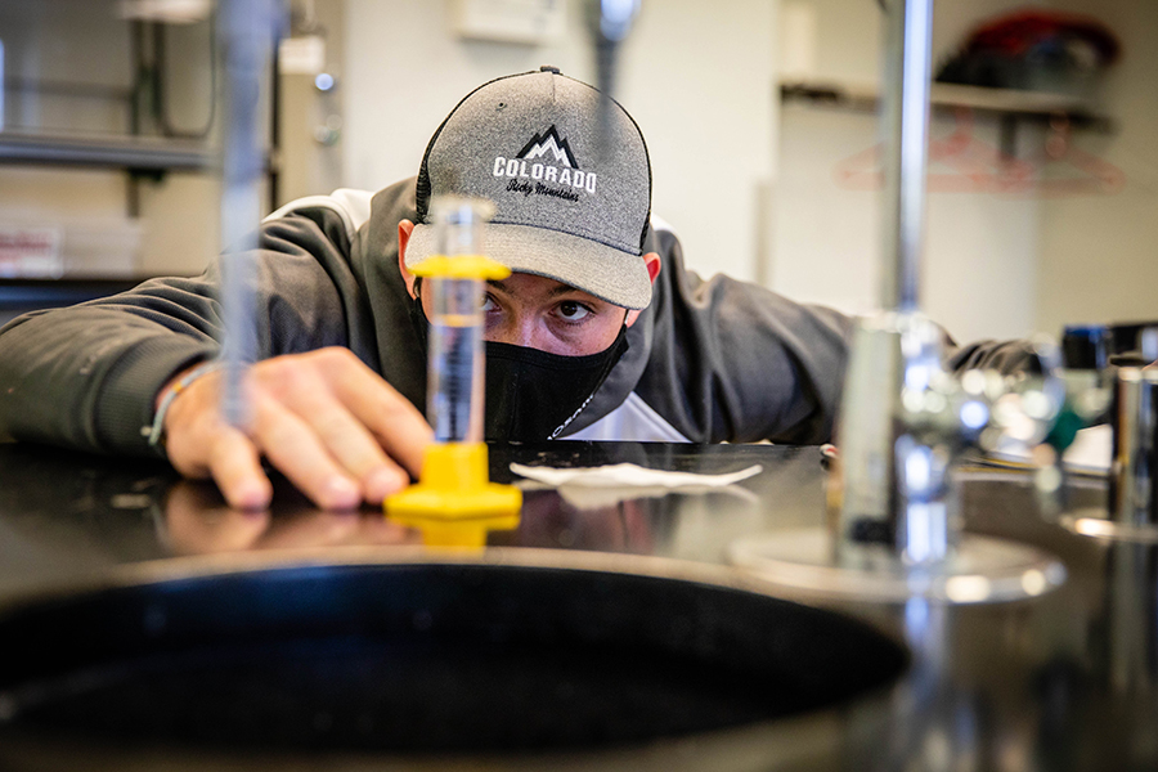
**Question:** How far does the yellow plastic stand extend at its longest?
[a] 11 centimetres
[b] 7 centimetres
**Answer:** b

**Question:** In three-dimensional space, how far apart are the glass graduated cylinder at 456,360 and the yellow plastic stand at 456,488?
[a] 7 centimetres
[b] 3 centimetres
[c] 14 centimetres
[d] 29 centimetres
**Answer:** a

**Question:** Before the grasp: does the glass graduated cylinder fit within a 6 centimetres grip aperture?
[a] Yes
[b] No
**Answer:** a

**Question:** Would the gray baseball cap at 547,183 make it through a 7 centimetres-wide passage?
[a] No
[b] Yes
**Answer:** a

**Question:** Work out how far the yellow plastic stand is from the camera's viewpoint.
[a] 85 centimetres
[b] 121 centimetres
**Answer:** a

